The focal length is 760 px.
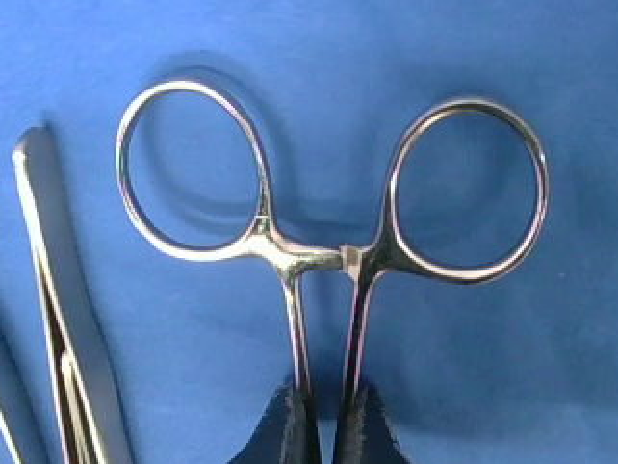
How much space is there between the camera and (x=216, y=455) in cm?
15.5

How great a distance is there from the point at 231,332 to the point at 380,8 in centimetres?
6.3

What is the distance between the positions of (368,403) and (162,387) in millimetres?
44

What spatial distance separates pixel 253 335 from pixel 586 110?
0.07 metres

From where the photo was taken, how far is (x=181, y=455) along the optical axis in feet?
0.52

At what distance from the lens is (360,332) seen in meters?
0.13

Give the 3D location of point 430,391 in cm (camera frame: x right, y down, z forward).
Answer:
(2.3, 3.0, 13.8)

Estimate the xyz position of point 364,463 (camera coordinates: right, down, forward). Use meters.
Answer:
(0.007, 0.031, 0.098)

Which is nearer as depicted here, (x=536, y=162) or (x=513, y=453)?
(x=536, y=162)

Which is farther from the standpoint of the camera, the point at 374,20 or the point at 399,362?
the point at 399,362

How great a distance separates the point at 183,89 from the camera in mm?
118

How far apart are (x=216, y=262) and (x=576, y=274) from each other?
6.1 centimetres

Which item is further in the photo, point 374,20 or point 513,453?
point 513,453

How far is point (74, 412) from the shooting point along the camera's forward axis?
0.491 feet

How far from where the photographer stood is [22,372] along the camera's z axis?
0.502 ft

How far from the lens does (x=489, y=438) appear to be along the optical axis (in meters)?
0.14

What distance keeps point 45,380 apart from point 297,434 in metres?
0.06

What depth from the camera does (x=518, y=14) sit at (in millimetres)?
104

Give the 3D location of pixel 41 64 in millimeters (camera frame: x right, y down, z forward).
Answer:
(-40, -25, 121)

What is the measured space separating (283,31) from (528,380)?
73mm

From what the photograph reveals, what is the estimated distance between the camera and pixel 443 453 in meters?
0.14
